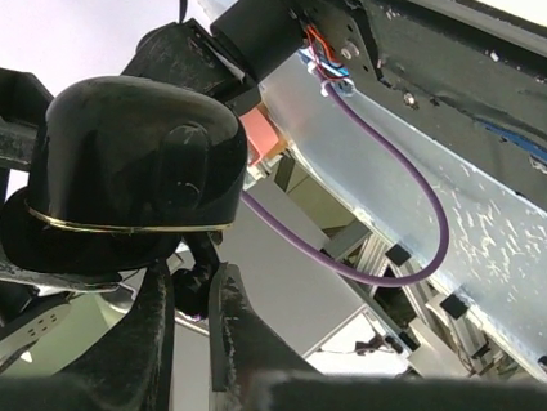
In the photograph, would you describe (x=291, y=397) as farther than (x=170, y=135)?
No

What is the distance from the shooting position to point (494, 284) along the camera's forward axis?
1.914 feet

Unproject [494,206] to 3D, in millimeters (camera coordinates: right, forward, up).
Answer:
(161, 435, -1)

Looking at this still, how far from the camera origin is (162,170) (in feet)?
0.38

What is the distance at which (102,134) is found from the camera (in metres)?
0.11

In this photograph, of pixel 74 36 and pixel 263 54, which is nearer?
pixel 263 54

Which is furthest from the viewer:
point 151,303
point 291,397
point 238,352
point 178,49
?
point 178,49

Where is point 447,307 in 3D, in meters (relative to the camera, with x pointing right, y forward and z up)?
(0.223, 0.765, -0.133)

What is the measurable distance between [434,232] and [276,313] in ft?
6.54

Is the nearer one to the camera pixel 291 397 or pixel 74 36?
pixel 291 397

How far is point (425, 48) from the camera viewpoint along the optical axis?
1.143 ft

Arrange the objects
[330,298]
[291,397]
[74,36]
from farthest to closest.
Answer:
[330,298] → [74,36] → [291,397]

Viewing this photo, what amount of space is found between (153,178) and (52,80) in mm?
665

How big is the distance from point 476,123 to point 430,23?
0.07 m

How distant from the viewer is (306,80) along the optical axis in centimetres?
60.9

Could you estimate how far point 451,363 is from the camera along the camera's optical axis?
98.3 cm

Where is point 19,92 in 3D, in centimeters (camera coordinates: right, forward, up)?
(-8.7, 18.1, 3.9)

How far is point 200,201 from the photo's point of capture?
0.12m

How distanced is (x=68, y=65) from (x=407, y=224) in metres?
0.48

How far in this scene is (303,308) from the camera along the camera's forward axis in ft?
8.29

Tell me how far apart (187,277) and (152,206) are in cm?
1.9

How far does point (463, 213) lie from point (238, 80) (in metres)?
0.23

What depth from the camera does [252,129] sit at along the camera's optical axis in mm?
899
